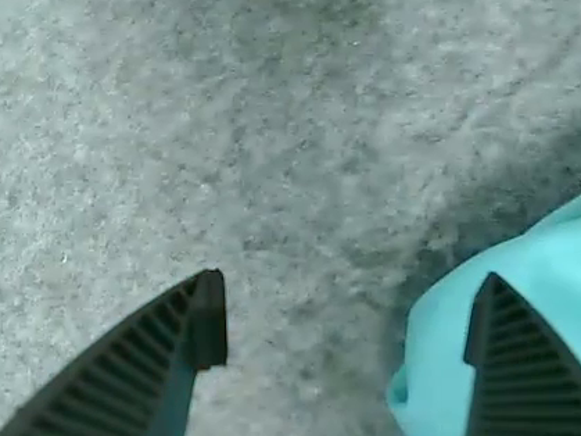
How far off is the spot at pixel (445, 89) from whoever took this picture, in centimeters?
21.1 centimeters
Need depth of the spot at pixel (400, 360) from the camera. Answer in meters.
0.224 meters
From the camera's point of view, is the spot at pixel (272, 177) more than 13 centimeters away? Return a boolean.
true
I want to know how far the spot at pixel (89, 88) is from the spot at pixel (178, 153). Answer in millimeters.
40 millimeters
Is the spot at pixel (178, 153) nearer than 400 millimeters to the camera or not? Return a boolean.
true
